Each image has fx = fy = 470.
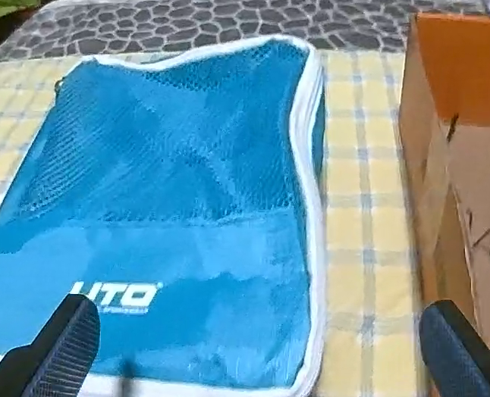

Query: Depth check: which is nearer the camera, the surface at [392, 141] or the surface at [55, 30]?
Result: surface at [392, 141]
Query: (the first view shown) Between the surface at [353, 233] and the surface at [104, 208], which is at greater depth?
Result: surface at [353, 233]
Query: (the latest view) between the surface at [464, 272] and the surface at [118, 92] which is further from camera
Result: surface at [118, 92]
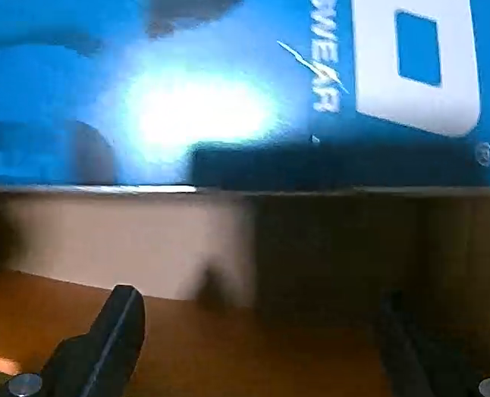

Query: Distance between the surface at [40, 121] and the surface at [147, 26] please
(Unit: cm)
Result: 4.1
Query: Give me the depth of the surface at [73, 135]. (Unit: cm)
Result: 12.2
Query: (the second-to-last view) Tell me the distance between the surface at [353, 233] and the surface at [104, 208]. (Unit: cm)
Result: 15.3
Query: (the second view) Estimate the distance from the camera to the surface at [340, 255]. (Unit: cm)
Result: 20.1
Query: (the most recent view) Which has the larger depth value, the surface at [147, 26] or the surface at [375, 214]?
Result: surface at [375, 214]
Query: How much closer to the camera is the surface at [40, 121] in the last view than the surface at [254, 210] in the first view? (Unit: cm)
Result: 6.3
